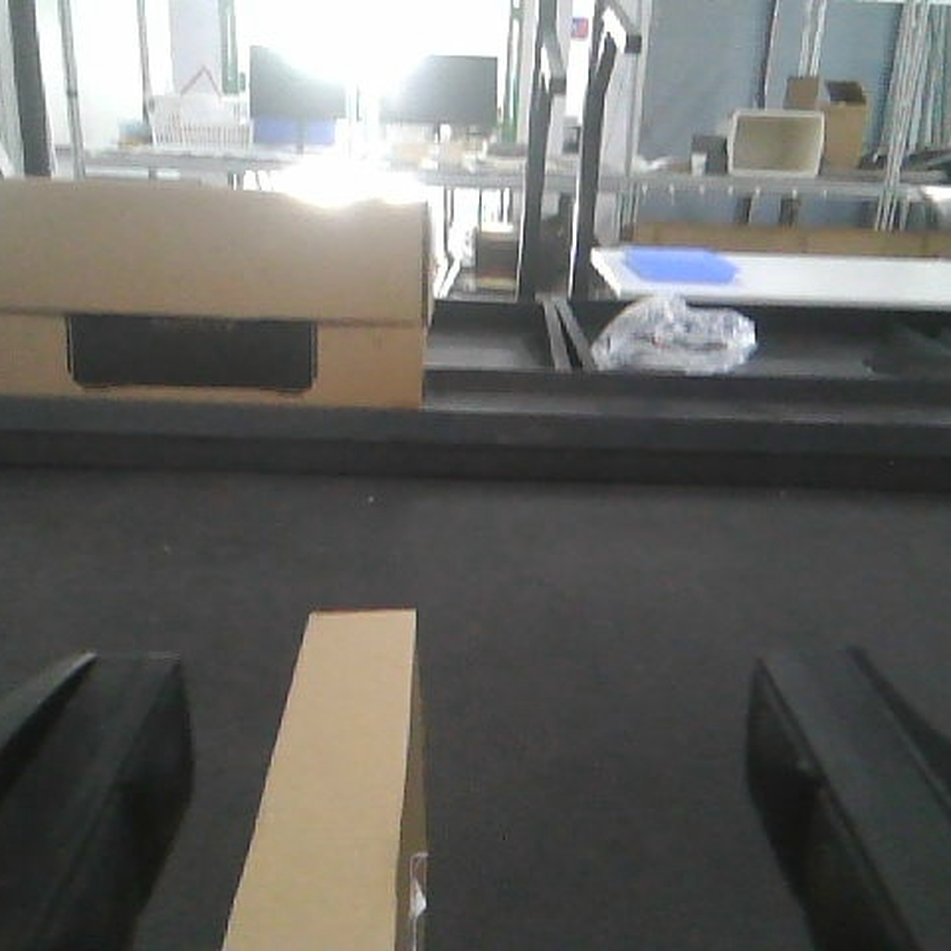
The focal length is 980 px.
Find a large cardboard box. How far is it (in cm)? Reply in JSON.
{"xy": [187, 298], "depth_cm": 99.7}
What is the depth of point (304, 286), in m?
1.00
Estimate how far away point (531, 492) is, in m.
1.02
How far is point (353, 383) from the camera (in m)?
1.03
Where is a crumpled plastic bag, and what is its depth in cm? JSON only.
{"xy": [678, 333], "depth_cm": 176.8}
